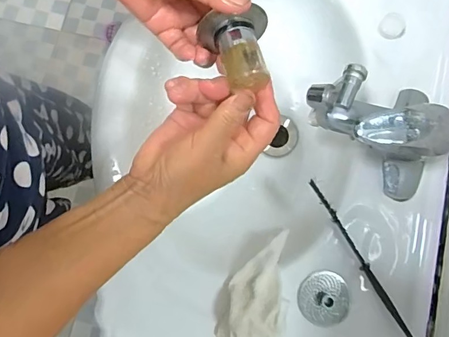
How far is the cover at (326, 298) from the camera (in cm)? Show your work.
Opposite edges: (323, 270), (323, 327)
Actual span ≈ 6.0 cm
Span in the image = 327 - 270 = 57 px
Focal length ≈ 410 px
Depth = focal length × actual span / span in the image = 410 × 6.0 / 57 = 43.2 cm
